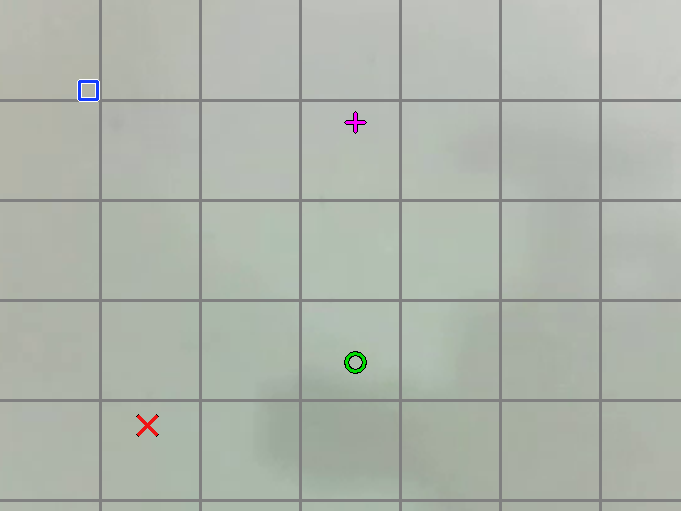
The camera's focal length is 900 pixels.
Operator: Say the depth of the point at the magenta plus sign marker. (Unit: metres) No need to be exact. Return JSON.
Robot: {"estimate_m": 0.36}
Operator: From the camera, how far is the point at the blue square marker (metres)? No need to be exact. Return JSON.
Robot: {"estimate_m": 0.37}
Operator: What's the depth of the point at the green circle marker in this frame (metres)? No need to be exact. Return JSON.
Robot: {"estimate_m": 0.35}
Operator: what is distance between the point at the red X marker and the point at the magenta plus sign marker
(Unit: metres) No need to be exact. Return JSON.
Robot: {"estimate_m": 0.15}
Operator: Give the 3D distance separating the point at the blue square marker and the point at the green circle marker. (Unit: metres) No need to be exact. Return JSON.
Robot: {"estimate_m": 0.16}
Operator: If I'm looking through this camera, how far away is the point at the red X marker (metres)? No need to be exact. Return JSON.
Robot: {"estimate_m": 0.36}
